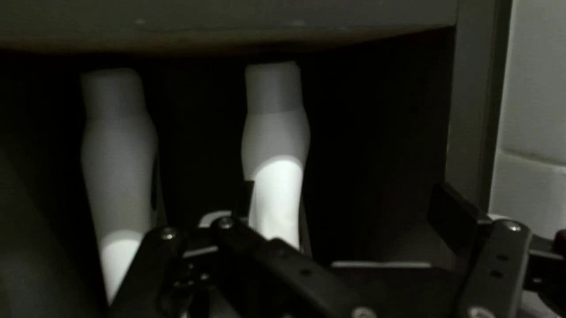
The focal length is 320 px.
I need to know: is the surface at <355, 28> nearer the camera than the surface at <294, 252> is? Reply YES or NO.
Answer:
NO
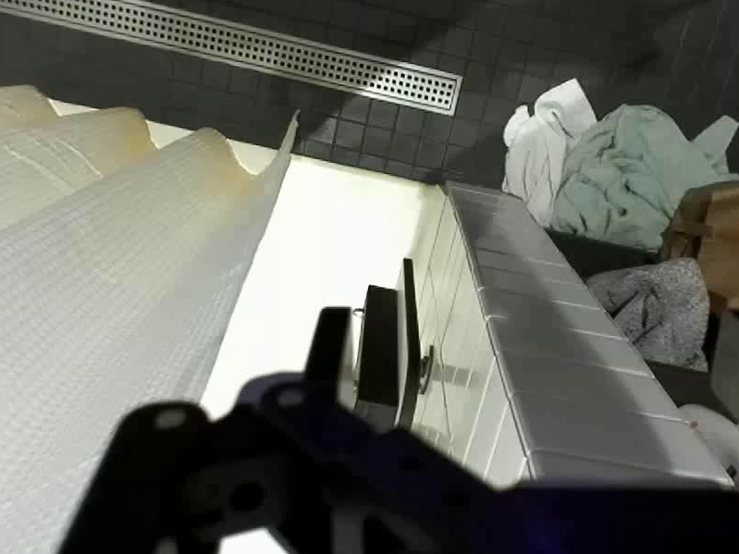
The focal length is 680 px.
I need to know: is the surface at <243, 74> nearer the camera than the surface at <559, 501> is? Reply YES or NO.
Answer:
NO
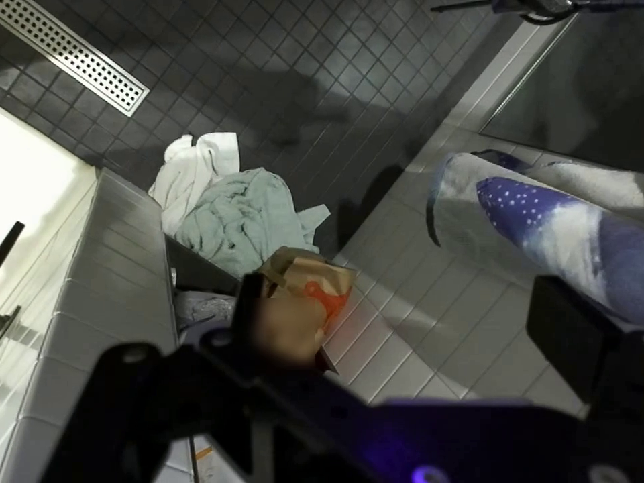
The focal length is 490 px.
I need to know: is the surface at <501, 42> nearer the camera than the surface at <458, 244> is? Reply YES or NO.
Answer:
NO
